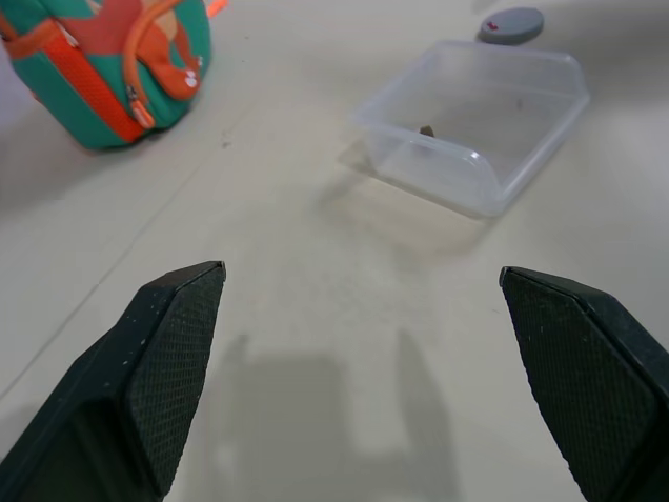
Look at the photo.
**Question:** How far into the scene is the point at x=169, y=366, counting from the camera? Give it in inches.
**Answer:** 2.8 inches.

**Question:** Estimate how far the point at x=169, y=366 lies from the point at x=573, y=94 in the physical scene. Give it in inches.
**Answer:** Somewhere around 11.9 inches.

**Question:** camera to the point at x=573, y=94 distance pls
Give it in inches.
**Answer:** Looks like 10.7 inches.

**Question:** Estimate depth: the point at x=61, y=196. Give it in inches.
**Answer:** The camera is 14.8 inches from the point at x=61, y=196.

**Question:** Next: the point at x=216, y=134 or the point at x=211, y=290, which is closer to the camera?
**Answer:** I'd say the point at x=211, y=290.

**Question:** When you look at this photo, can you tell me which of the two, the point at x=523, y=13 or the point at x=330, y=261, is positioned farther away from the camera that took it?
**Answer:** I'd go with the point at x=523, y=13.

